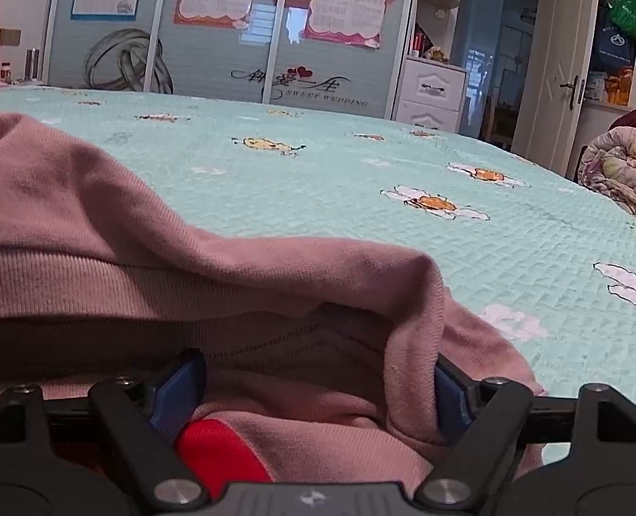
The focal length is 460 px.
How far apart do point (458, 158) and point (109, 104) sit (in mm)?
931

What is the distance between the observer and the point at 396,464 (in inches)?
4.04

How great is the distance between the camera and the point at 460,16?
9.715 feet

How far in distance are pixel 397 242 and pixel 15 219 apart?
37.1 cm

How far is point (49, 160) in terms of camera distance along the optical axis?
4.16 inches

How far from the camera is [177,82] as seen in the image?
2.29 m

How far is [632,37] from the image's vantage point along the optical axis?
1.98 meters

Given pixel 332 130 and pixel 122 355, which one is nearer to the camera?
pixel 122 355

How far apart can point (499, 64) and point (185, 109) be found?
113.61 inches

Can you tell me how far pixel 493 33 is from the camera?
3.03 meters

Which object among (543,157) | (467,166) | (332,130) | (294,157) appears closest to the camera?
(294,157)

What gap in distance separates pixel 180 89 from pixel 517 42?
2553 mm

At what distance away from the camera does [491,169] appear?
1003 millimetres

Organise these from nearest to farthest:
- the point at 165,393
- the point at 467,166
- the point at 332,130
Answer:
the point at 165,393 → the point at 467,166 → the point at 332,130

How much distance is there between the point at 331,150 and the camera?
0.88 metres

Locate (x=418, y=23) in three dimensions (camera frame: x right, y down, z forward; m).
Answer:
(0.595, -1.387, 2.414)

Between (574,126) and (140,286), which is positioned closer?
(140,286)

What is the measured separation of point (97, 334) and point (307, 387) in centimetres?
6.1

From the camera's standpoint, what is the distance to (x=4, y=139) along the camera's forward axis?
100mm

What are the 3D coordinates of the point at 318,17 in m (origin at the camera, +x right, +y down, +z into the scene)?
(0.006, -1.275, 2.192)

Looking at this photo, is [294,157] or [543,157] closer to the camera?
[294,157]

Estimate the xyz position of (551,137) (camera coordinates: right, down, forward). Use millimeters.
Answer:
(1457, -748, 2527)

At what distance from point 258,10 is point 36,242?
8.081 ft
